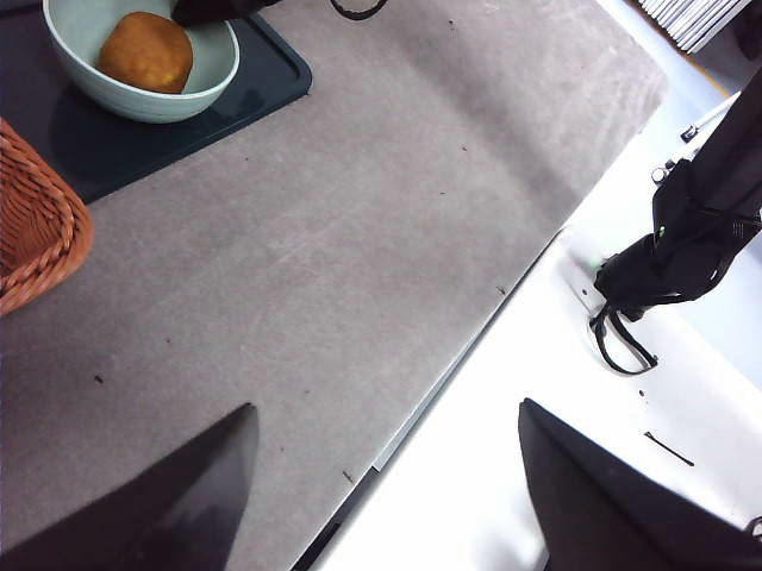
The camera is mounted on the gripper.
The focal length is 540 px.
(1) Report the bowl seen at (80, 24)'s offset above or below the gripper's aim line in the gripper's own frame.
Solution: Up by 11.0 centimetres.
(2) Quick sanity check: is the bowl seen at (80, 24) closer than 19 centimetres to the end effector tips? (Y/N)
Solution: N.
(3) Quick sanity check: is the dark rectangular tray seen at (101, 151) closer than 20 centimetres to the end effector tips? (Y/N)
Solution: N.
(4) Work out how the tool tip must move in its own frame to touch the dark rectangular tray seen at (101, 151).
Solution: Left by 19.7 centimetres, up by 2.8 centimetres, forward by 27.3 centimetres.
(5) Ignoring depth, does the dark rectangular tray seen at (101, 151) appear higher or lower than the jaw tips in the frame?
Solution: Higher.
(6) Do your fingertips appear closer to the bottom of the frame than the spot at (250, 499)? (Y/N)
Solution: N.
